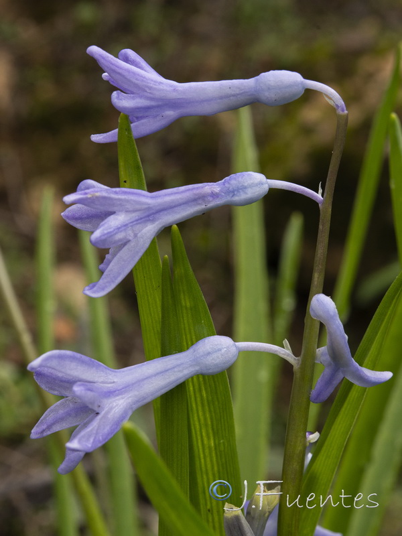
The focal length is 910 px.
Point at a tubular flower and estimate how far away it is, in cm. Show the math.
Location: (191, 96)
Opposite edges: (112, 94), (338, 94)
Size in the image = 338 − 112 = 226 px
True size ≈ 2.5 cm
Depth = focal length × true size / size in the image = 910 × 2.5 / 226 = 10.1 cm
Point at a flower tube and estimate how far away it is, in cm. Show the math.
Location: (120, 389)
Opposite edges: (33, 427), (287, 351)
Size in the image = √((287 − 33)² + (427 − 351)²) = 265 px
True size ≈ 2.8 cm
Depth = focal length × true size / size in the image = 910 × 2.8 / 265 = 9.6 cm
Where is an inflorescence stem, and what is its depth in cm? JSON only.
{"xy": [268, 350], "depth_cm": 10.1}
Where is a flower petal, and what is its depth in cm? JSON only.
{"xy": [112, 199], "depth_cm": 9.6}
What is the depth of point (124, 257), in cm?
9.7
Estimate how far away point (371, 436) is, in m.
0.137
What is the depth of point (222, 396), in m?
0.105
